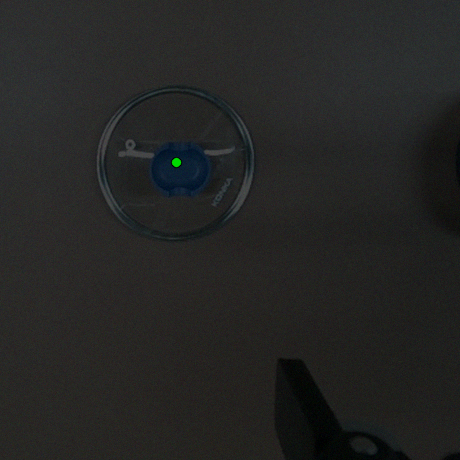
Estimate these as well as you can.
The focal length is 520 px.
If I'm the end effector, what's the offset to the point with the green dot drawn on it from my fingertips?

Right 2.9 cm / up 6.1 cm / forward 36.0 cm.

